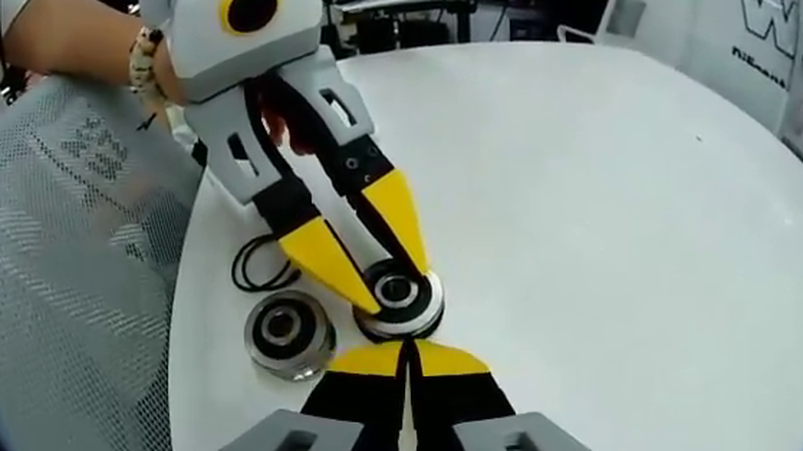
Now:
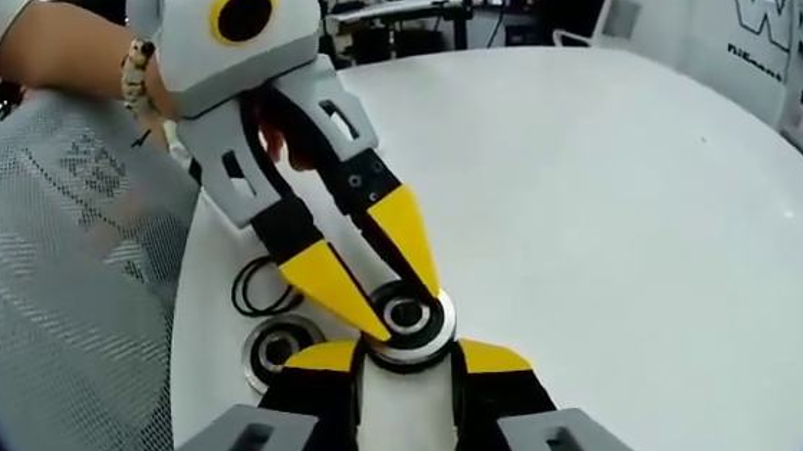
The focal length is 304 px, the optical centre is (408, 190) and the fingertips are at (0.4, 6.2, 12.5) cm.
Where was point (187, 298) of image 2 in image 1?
[188, 274]
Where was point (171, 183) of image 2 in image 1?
[174, 165]
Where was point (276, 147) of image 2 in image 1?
[278, 132]
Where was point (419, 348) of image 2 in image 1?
[407, 322]
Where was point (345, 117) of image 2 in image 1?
[344, 104]
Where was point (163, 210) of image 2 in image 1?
[164, 192]
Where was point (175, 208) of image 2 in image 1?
[177, 190]
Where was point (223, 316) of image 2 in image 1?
[224, 292]
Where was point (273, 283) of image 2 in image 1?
[272, 259]
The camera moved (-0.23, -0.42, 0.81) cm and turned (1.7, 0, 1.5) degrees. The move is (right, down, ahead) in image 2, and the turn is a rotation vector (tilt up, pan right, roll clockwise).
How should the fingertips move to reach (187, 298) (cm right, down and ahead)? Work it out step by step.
Same point in image 1: (188, 274)
Lens distortion: too large to triangulate
Estimated depth ≈ 15.0 cm
Right of the camera ≈ -14.4 cm
Down from the camera ≈ 7.0 cm
Offset = (right, down, depth) − fingertips = (-14.4, 7.0, 15.0) − (0.4, 6.2, 12.5) = (-14.8, 0.8, 2.5) cm
Between the fingers? no
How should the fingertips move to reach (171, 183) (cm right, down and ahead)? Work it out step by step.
Same point in image 1: (174, 165)
Lens distortion: too large to triangulate
Estimated depth ≈ 22.9 cm
Right of the camera ≈ -23.0 cm
Down from the camera ≈ -0.7 cm
Offset = (right, down, depth) − fingertips = (-23.0, -0.7, 22.9) − (0.4, 6.2, 12.5) = (-23.4, -6.9, 10.4) cm
Between the fingers? no
